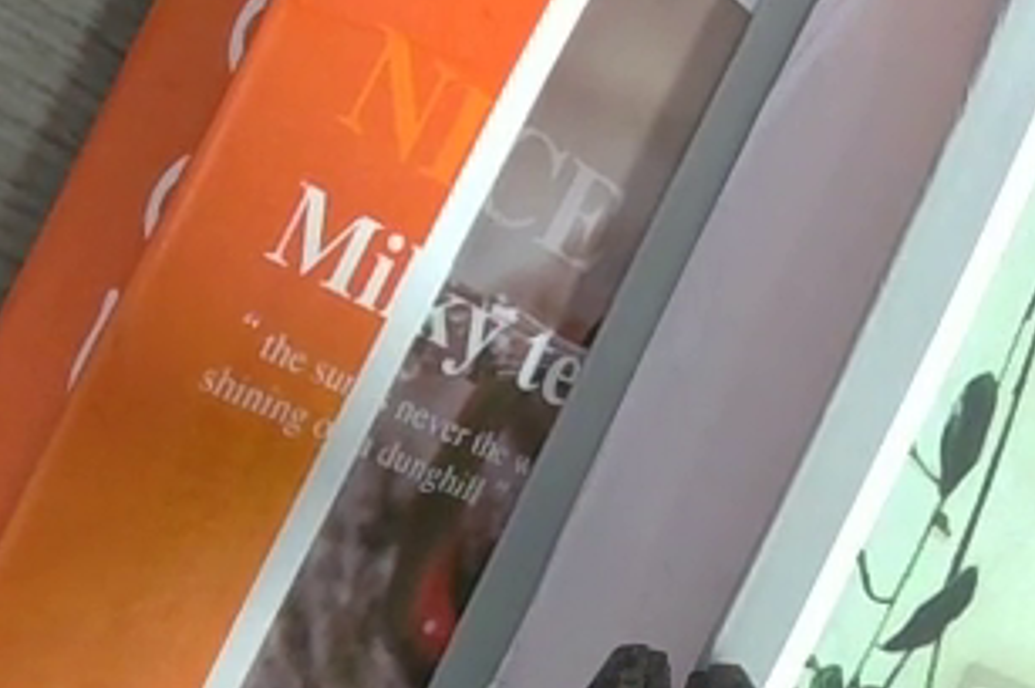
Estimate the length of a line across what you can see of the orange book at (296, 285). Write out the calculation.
Actual span ≈ 5.8 cm
Edge pixels: (75, 175), (549, 412)
Span in pixels = √((549 − 75)² + (412 − 175)²) = 530 px
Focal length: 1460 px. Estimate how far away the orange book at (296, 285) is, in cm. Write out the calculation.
Distance from the camera = focal length × actual span / span in pixels = 1460 × 5.8 / 530 = 16.0 cm
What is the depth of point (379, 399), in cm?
16.3
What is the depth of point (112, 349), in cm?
14.2
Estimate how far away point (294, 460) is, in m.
0.159
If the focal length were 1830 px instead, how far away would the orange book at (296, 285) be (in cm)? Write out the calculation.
Distance from the camera = focal length × actual span / span in pixels = 1830 × 5.8 / 530 = 20.0 cm
